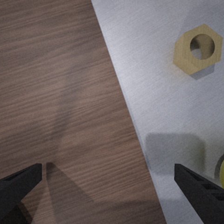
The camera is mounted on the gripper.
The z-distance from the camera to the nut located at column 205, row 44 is 4.4 in.
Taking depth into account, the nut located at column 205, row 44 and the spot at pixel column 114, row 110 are 3.8 in apart.
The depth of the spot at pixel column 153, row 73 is 4.8 in.
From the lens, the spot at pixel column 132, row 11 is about 4.8 in away.
